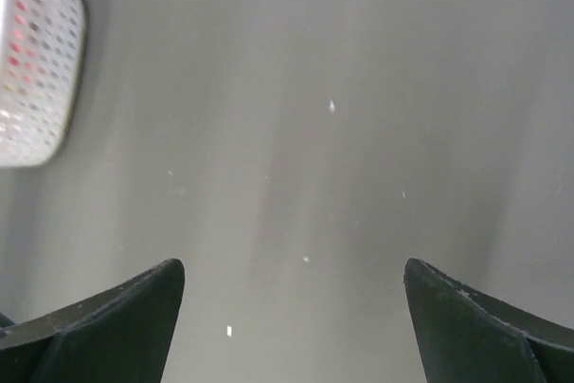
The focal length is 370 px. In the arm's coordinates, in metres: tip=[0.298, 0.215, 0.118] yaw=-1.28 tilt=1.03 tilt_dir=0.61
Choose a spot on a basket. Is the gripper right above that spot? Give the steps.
Basket: at (43, 21)
Going straight down, the gripper lands at: (368, 259)
Offset right in the picture ≈ -0.277 m
Offset up in the picture ≈ 0.205 m
Picture right, in the arm's axes = (cos(yaw), sin(yaw)) = (cos(-1.28), sin(-1.28)) = (0.287, -0.958)
Picture up, in the arm's axes = (-sin(yaw), cos(yaw)) = (0.958, 0.287)
Move = offset right × picture right + offset up × picture up = -0.277 × (0.287, -0.958) + 0.205 × (0.958, 0.287) = (0.117, 0.324) m
Target = tip + move = (0.298, 0.215) + (0.117, 0.324) = (0.415, 0.539) m
Length of the move = √(0.117² + 0.324²) = 0.344 m
Lined up (within 0.02 m)? 0.344 ≥ 0.02, so no
